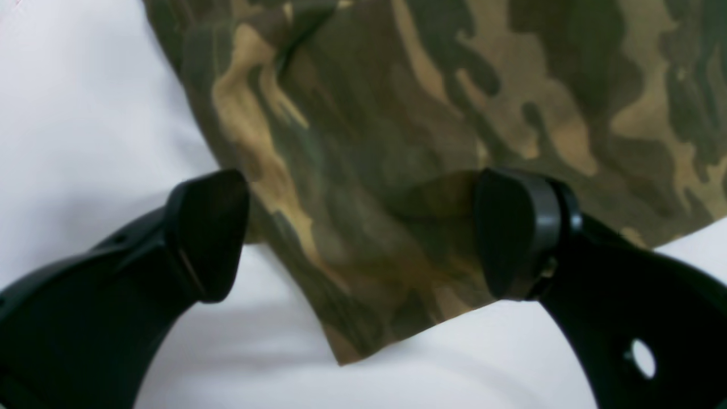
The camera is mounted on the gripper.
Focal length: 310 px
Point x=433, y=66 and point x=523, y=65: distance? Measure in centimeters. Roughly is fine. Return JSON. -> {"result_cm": 3}
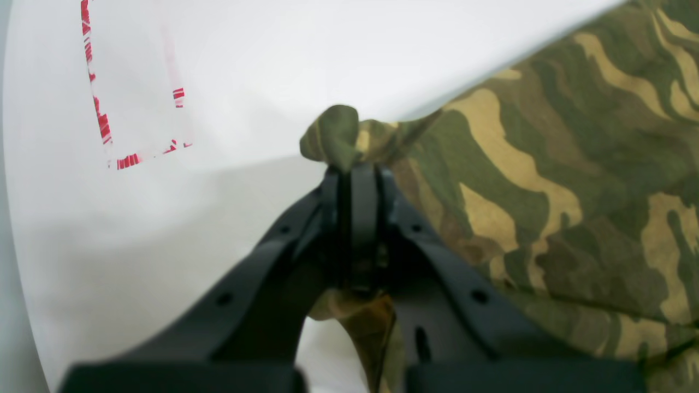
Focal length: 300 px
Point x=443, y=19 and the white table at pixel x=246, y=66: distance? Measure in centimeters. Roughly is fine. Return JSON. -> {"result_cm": 13}
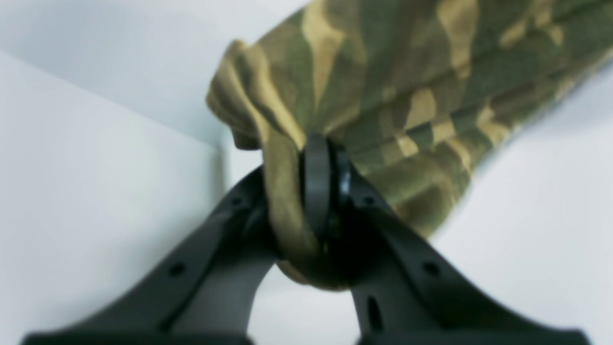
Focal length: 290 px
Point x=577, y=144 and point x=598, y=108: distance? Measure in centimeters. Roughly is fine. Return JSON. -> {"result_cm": 4}
